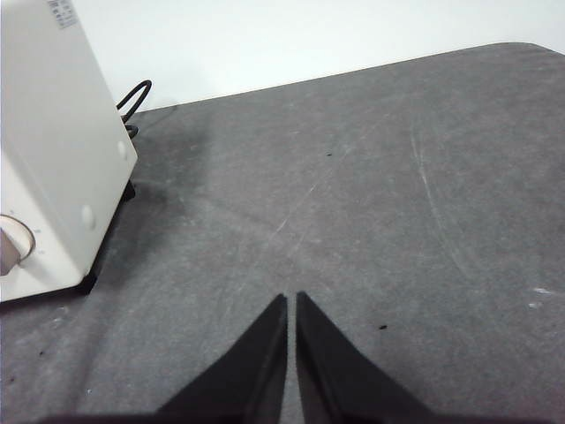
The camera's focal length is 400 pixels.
The image puts pixel (206, 185) at a depth of 0.44 meters.
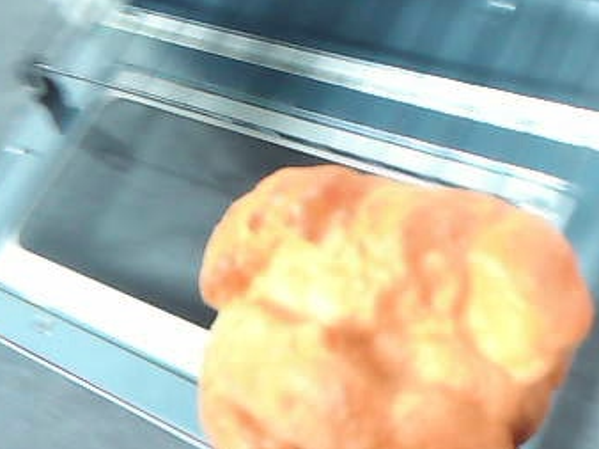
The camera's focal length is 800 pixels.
The image puts the bread at (392, 341) at a depth of 0.09 meters.
